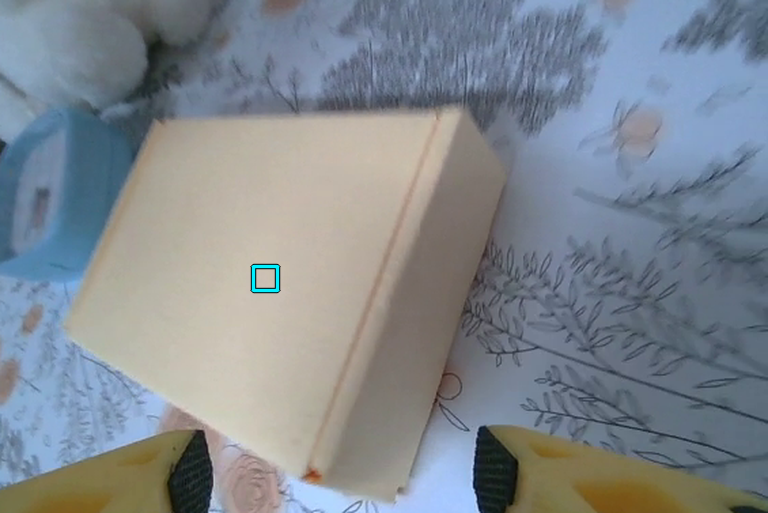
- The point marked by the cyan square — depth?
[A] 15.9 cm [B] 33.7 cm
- A
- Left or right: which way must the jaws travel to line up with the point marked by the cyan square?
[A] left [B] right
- A
